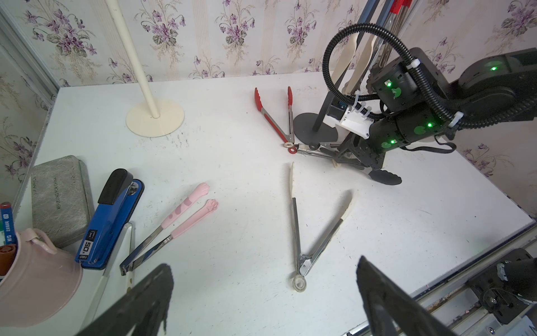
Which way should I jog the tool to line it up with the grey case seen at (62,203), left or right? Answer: left
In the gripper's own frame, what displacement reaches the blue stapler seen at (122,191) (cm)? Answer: 25.4 cm to the left / 10.2 cm down / 21.6 cm forward
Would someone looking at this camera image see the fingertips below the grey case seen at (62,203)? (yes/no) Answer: yes
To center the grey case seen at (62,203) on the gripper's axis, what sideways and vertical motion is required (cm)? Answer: 34.1 cm to the left / 10.8 cm down
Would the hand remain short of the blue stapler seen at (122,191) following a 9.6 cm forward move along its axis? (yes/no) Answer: yes
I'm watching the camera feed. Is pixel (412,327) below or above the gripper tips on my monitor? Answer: below
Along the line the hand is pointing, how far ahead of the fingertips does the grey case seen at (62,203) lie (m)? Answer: about 0.193 m
